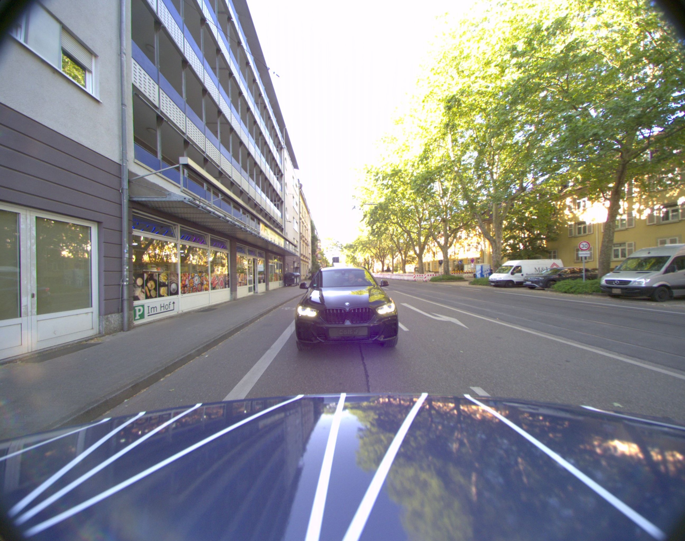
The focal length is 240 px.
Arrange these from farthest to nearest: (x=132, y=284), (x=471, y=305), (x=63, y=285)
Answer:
(x=471, y=305) → (x=132, y=284) → (x=63, y=285)

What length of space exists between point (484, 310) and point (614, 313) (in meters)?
4.05

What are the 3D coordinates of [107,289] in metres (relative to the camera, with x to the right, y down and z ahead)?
(-5.21, 0.36, 5.29)

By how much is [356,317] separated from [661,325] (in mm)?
8912

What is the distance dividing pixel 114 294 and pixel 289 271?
71.6 feet

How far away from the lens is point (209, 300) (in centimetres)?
986

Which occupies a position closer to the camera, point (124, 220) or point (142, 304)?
point (124, 220)

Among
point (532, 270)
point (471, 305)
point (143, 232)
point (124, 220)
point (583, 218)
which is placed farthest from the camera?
point (583, 218)

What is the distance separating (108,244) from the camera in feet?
17.5

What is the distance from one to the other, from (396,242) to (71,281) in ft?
177

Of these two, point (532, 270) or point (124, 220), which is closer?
point (124, 220)

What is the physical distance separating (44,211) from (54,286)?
136cm

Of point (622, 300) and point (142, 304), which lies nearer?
point (142, 304)

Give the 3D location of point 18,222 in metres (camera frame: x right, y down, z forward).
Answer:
(-5.27, -0.82, 3.89)

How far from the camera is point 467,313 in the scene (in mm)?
8892

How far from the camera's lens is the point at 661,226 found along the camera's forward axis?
20466 mm

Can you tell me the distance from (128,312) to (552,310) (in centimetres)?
1362

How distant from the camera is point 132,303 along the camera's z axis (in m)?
6.07

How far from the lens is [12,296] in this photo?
3823 millimetres

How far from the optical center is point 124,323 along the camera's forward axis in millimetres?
5592

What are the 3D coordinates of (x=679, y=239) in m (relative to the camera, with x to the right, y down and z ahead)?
(27.07, -2.75, 19.40)

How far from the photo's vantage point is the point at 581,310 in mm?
9148

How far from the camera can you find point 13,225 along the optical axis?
3.84 meters
